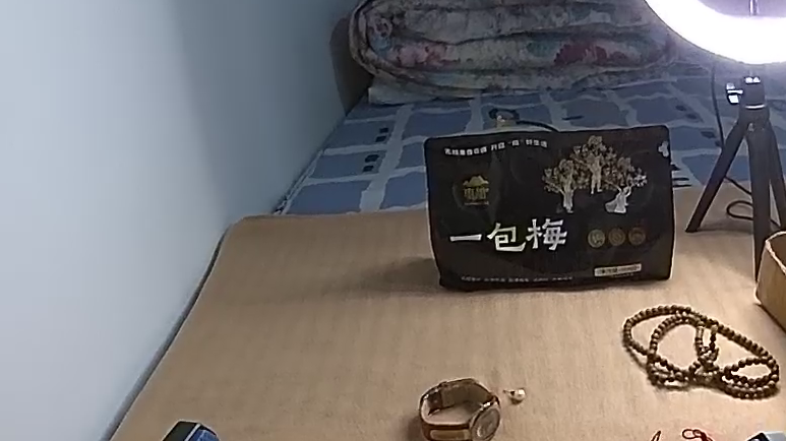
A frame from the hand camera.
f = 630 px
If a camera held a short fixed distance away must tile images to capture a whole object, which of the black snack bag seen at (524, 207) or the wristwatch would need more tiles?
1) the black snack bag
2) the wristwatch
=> 1)
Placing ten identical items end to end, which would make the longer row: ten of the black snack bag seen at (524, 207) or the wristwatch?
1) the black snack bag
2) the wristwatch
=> 1)
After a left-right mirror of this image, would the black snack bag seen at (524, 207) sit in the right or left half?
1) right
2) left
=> 2)
